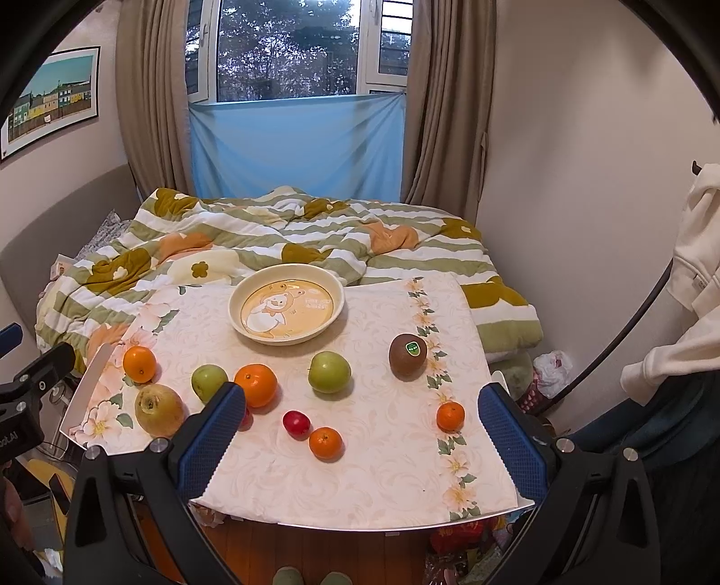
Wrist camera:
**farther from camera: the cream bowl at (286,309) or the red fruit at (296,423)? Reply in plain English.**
Looks like the cream bowl.

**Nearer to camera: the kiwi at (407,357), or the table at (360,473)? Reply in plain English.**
The table, by the look of it.

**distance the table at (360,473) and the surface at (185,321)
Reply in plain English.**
Just about 398 mm.

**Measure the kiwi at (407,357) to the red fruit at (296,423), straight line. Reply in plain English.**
Best guess: 168 mm.

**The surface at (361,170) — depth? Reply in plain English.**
Close to 1517 mm.

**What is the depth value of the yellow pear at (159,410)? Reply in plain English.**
Around 252 mm.

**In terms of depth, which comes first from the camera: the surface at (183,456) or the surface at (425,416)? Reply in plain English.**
The surface at (183,456) is closer.

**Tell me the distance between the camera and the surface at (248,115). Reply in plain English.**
1237 mm from the camera.

